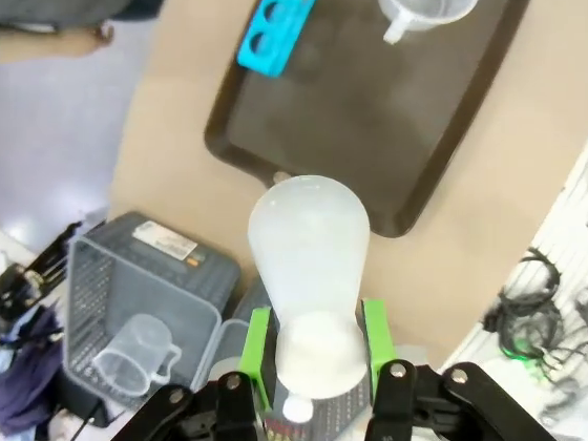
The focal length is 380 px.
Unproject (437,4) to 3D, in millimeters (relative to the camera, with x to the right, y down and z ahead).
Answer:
(172, -256, 381)

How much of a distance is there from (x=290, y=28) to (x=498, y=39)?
249 mm

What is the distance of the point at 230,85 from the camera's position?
0.438m

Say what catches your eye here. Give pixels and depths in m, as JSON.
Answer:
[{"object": "translucent white conical flask", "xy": [309, 243], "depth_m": 0.195}]

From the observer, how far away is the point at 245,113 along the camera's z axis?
470 millimetres

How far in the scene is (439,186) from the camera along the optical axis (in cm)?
46.9

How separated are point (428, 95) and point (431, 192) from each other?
0.390 feet

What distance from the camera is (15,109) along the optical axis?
151.3 centimetres

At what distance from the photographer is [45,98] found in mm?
1467

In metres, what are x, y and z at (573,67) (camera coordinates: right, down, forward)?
(0.370, -0.201, 0.376)

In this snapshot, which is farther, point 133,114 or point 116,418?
point 116,418

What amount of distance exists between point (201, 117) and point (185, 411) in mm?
444

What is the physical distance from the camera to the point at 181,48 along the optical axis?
0.452 meters

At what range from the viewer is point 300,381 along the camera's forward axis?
5.44 inches

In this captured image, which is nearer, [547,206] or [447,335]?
[547,206]

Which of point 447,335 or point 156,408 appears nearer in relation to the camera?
point 156,408

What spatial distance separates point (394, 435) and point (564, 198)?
0.680 m

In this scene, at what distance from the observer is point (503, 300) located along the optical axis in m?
0.635
